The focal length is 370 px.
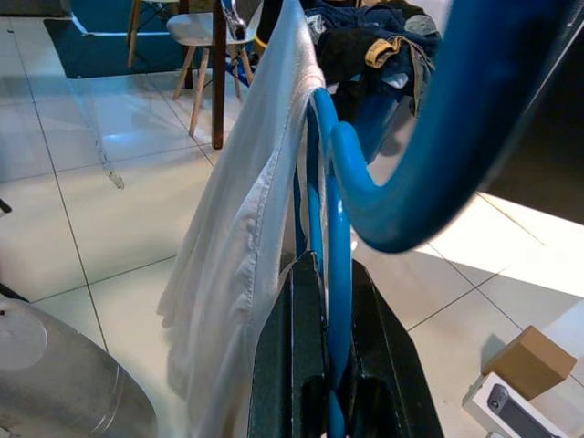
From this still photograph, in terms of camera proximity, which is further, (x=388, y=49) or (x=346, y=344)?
(x=388, y=49)

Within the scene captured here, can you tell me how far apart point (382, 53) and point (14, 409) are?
768 mm

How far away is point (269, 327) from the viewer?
0.243 ft

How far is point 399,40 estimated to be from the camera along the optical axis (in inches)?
29.71

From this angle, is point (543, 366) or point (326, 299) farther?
point (543, 366)

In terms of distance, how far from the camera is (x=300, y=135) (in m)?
0.13

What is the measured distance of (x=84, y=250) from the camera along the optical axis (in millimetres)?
1069

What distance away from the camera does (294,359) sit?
0.07 metres

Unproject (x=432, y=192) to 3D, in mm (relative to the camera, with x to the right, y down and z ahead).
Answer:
(22, -3, 58)

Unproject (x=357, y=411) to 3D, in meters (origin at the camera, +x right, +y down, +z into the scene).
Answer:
(0.012, 0.037, 0.068)

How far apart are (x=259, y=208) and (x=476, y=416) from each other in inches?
39.35

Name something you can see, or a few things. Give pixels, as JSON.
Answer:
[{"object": "white tiled floor", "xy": [82, 219]}]

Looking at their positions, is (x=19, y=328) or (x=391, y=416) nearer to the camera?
(x=391, y=416)

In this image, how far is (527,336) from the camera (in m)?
0.87

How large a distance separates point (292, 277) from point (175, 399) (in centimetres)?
88.3

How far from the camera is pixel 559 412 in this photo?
3.042ft

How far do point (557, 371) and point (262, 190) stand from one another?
0.98 metres

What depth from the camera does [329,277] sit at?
0.238 feet
